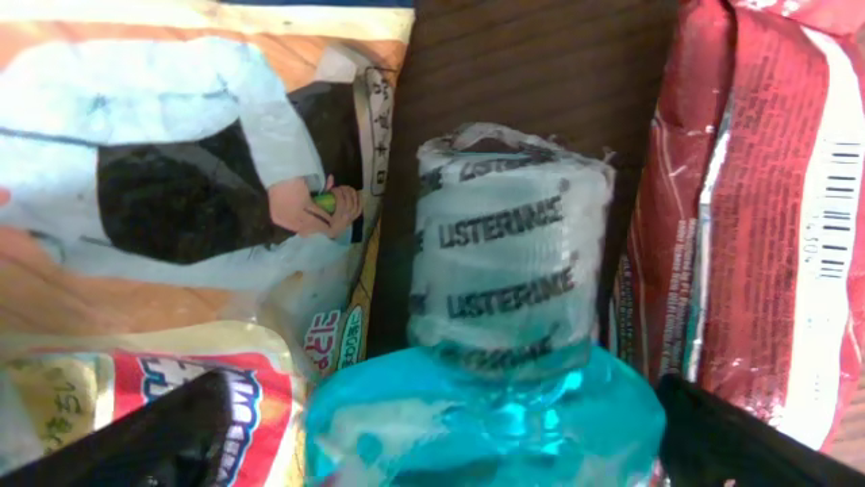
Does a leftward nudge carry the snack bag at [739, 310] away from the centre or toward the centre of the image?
toward the centre
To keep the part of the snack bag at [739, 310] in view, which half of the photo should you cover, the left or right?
left
